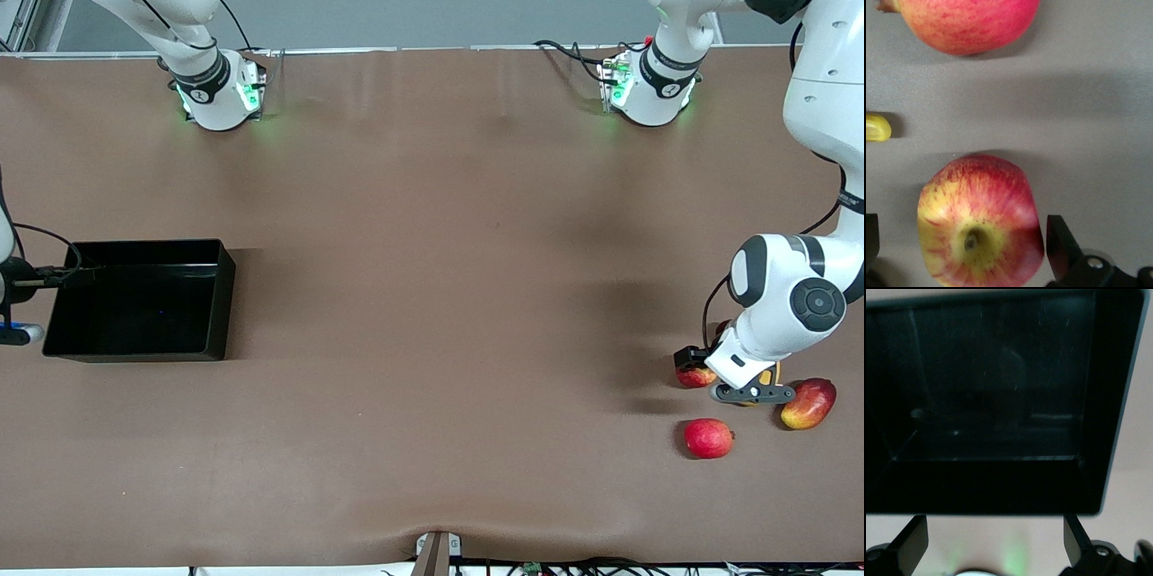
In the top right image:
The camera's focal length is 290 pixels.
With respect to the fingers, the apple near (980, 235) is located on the right.
